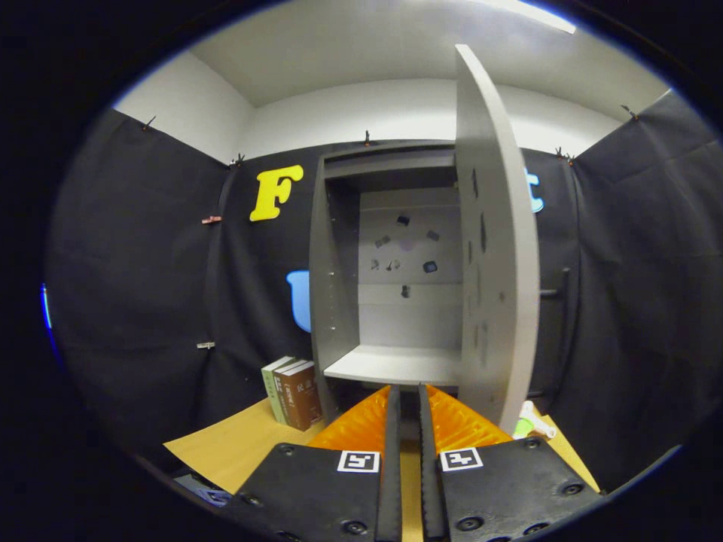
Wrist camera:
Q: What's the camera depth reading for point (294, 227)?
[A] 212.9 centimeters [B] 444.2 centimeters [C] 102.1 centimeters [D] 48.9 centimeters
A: C
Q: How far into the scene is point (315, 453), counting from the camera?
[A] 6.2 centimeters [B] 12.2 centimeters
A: A
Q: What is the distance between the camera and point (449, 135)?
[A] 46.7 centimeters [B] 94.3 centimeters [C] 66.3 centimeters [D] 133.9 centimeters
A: B
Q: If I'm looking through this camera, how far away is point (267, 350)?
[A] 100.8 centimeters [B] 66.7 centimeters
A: A
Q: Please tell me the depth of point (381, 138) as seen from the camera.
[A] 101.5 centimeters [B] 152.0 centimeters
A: A
